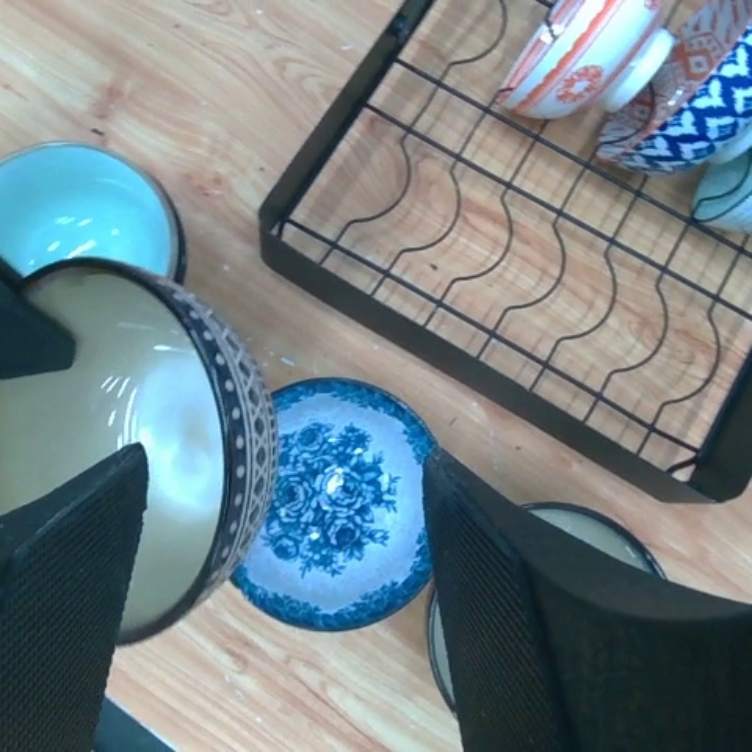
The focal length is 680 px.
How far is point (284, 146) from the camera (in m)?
0.438
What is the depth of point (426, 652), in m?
0.378
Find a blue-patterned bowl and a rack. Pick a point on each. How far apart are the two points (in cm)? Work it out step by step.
Blue-patterned bowl: at (332, 572), depth ≈ 35.2 cm
Rack: at (622, 320), depth ≈ 41.8 cm
Gap in the image plane ≈ 22.8 cm
Depth gap = 41.8 - 35.2 = 6.6 cm
Distance = √(gap in the image plane² + depth gap²) = √(22.8² + 6.6²) = 23.7 cm
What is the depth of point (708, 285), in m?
0.413
